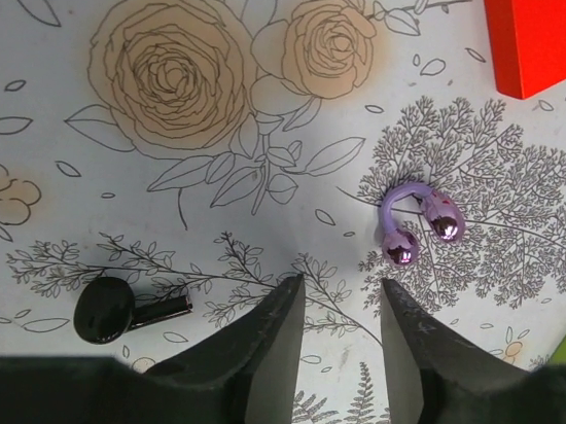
Which way is the tiny black earbud at x=106, y=317 from the gripper, left or right? Use a full sentence.
Answer:
The side of the gripper that the tiny black earbud at x=106, y=317 is on is the left.
